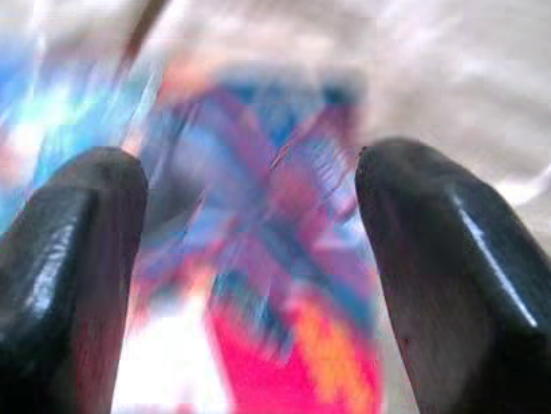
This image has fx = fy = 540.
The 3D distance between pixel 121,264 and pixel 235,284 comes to 107 mm.
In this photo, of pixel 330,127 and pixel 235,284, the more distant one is pixel 330,127.
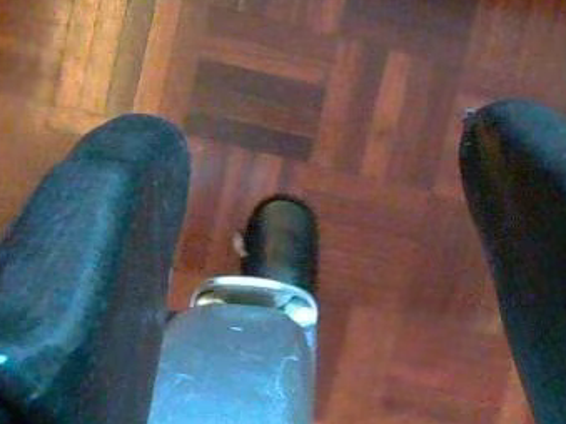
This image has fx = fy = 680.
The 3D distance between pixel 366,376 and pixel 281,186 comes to 219 mm.
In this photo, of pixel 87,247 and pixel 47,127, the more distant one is pixel 47,127.
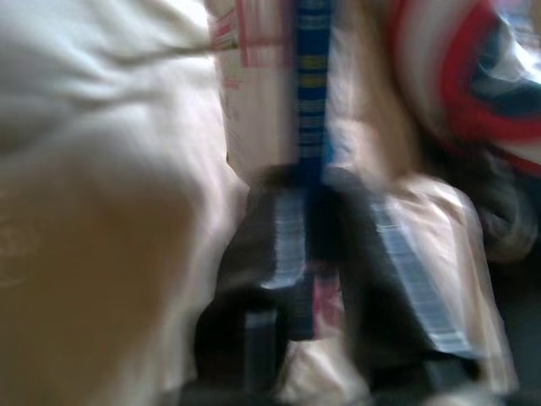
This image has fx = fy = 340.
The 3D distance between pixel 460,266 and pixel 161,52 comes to 422 mm.
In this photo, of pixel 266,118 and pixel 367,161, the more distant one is pixel 367,161.
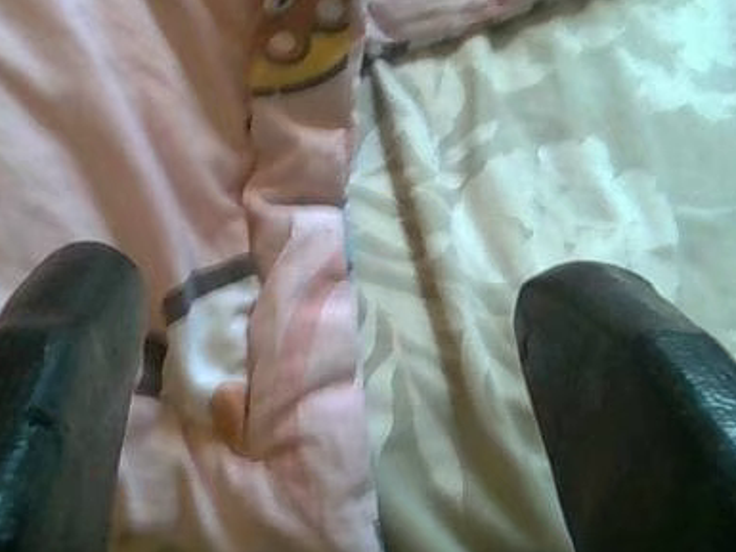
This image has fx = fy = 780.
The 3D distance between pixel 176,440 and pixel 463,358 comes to 120 mm.
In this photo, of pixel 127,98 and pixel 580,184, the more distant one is pixel 580,184.
